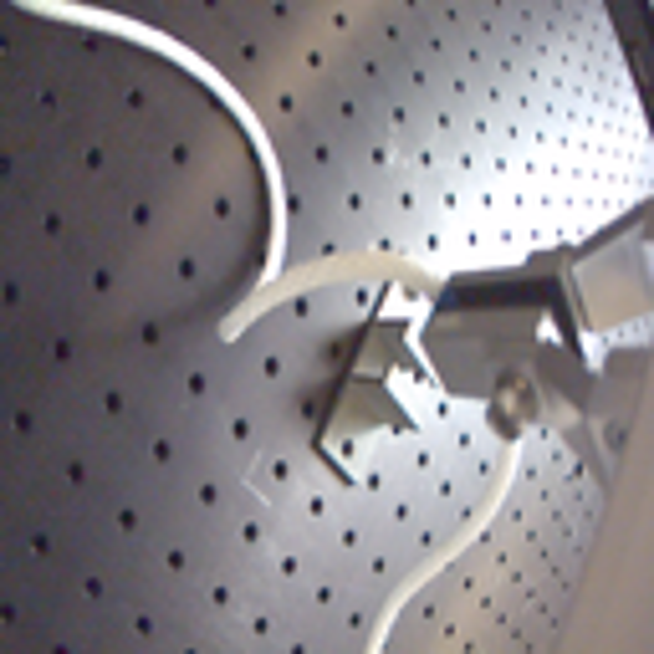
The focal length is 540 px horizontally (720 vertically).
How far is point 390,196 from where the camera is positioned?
0.268 m

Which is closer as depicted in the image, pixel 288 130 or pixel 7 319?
pixel 7 319

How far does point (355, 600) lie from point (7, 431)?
17.3 centimetres

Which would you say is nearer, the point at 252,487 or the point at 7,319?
the point at 7,319

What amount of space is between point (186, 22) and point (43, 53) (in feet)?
0.197

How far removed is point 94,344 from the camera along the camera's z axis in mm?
184

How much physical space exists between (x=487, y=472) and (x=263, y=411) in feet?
0.527

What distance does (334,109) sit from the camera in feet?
0.810

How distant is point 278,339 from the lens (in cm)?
23.0

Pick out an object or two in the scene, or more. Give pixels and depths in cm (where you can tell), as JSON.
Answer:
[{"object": "grey bracket", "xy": [385, 395], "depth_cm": 23.7}, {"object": "cable", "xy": [319, 273]}]

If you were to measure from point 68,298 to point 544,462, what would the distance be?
31.3 cm

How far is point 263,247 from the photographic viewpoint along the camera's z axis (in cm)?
22.7

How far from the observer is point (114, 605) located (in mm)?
187

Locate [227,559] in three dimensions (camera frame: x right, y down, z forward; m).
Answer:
(-0.044, 0.072, 0.216)

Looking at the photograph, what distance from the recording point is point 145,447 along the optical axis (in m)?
0.195

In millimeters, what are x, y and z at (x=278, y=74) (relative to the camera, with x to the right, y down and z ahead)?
(-24, -86, 228)

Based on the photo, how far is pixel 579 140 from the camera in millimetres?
390

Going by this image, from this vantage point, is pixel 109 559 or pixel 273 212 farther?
pixel 273 212
